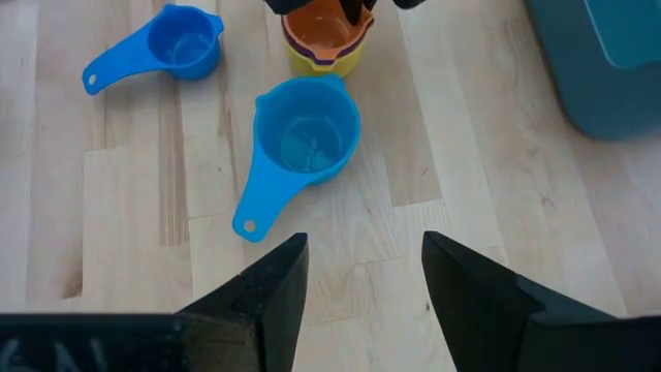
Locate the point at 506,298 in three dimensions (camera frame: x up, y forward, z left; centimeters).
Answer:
(-2.1, 6.4, -3.3)

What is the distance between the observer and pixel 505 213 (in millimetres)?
311

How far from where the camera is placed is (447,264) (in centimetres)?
8.6

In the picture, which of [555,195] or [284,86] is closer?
[284,86]

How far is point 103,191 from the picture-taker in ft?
1.006

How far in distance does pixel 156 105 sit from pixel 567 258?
41.5 centimetres

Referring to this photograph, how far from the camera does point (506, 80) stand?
0.342 metres

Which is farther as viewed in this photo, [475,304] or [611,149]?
[611,149]

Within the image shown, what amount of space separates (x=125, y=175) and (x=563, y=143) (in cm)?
42.4

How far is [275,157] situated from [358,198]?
0.279ft

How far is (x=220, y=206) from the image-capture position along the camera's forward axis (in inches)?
12.04

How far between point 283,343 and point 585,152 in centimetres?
36.8

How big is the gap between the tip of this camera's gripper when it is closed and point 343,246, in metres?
0.194

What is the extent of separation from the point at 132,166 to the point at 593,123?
432 millimetres

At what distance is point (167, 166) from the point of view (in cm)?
31.3

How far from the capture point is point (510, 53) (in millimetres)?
349

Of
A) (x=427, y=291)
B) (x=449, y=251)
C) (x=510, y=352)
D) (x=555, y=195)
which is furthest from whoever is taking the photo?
(x=555, y=195)

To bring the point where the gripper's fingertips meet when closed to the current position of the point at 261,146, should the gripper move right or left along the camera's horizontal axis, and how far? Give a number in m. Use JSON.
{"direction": "left", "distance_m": 0.067}

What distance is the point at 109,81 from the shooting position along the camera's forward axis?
30.4 cm

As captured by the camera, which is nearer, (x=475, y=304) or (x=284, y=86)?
(x=475, y=304)

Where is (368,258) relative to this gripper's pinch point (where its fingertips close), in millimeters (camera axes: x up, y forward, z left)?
(-45, 189, -21)

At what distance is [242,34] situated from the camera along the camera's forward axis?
34.6 centimetres

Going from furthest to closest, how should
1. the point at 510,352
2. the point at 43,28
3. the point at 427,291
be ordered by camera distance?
1. the point at 43,28
2. the point at 427,291
3. the point at 510,352

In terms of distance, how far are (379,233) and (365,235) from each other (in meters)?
0.013

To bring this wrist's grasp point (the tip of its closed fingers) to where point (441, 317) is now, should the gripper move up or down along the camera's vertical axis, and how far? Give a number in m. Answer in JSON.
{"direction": "down", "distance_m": 0.017}

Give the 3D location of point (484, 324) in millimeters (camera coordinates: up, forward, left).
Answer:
(-29, 70, -32)

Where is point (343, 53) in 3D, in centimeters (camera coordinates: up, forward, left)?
(11.5, 28.5, -0.9)
